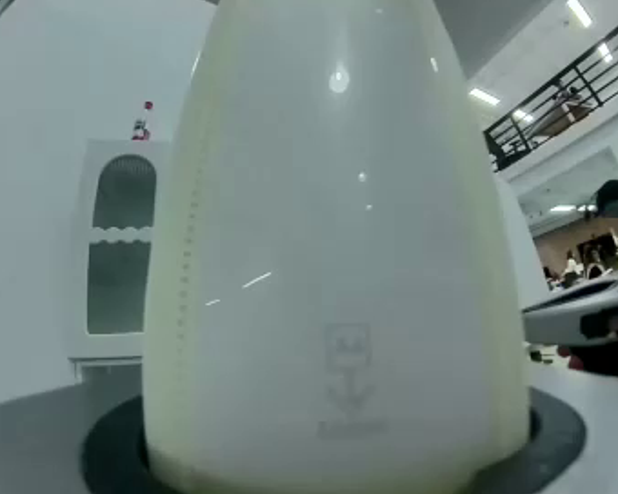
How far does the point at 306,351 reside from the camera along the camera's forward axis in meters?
0.07

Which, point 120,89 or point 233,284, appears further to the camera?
point 120,89

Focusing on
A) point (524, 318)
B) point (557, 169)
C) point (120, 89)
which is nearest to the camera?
point (524, 318)

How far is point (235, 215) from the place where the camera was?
0.07 m

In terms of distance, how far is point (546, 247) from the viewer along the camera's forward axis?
16.343ft

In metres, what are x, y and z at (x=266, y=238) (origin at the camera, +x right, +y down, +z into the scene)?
(-0.011, -0.002, 0.072)

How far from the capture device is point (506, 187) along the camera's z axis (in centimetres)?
200.1

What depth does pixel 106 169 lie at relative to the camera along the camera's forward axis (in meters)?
0.73

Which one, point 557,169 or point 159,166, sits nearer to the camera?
point 159,166

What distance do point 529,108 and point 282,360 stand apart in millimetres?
5263

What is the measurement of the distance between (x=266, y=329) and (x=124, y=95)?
148.0 centimetres

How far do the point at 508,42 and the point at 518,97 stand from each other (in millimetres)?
1238

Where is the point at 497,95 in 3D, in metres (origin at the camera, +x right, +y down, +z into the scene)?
(3.575, -2.835, 3.960)

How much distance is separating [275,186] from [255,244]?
0.02m

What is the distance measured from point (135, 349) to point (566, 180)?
4.90 meters

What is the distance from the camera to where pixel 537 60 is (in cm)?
307.9

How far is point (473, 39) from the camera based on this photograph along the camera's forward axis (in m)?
3.10

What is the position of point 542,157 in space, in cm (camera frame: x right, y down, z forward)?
(314.8, -113.5, 277.5)

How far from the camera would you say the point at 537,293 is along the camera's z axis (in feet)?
5.45

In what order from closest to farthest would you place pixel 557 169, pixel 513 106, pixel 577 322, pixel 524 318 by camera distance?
pixel 577 322, pixel 524 318, pixel 557 169, pixel 513 106

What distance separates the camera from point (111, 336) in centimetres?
63.2

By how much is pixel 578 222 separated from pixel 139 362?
24.681 ft

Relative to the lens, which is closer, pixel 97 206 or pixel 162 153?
pixel 97 206
